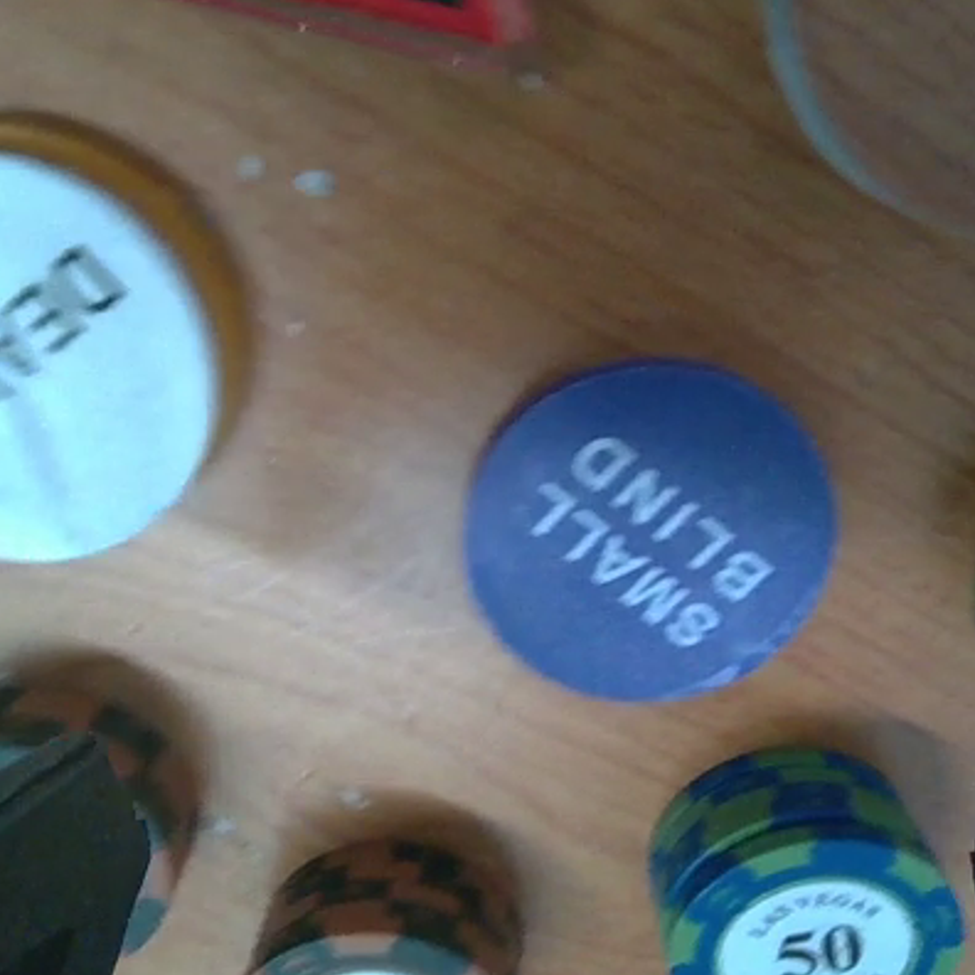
Operator: In which direction and by how much should the end effector translate sideways to align with the token near <653, 518>?
Robot: right 0.5 in
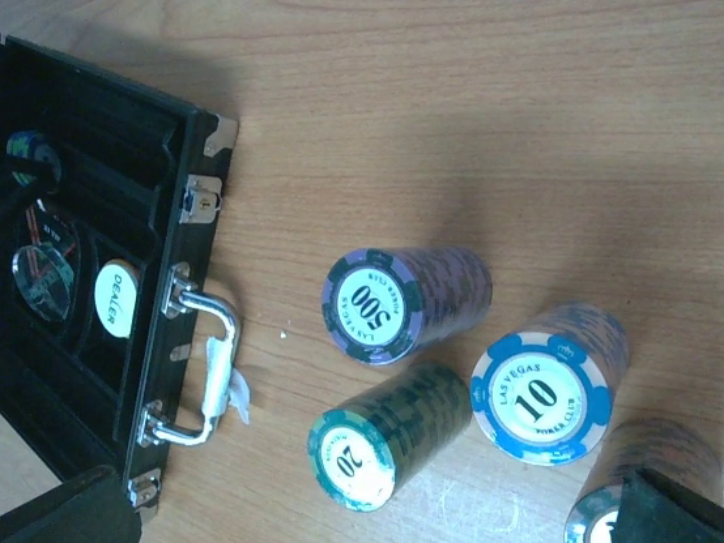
Operator: In which direction and by how much should the end effector translate sideways to align with the black case near <147, 155>?
Robot: left 5.6 in
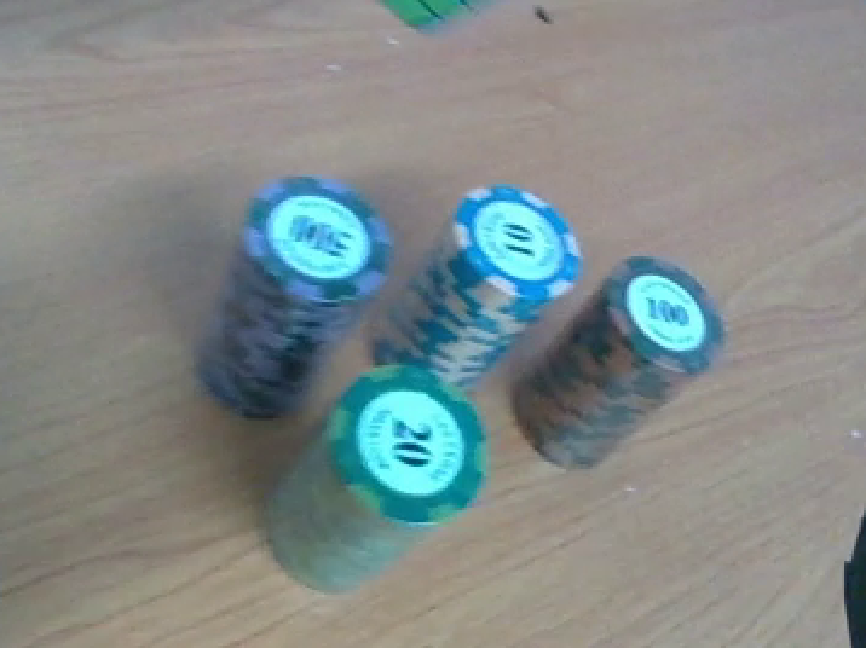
Operator: In which direction and by how much should the end effector translate sideways to align with the token near <647, 332>?
Robot: right 2.6 in
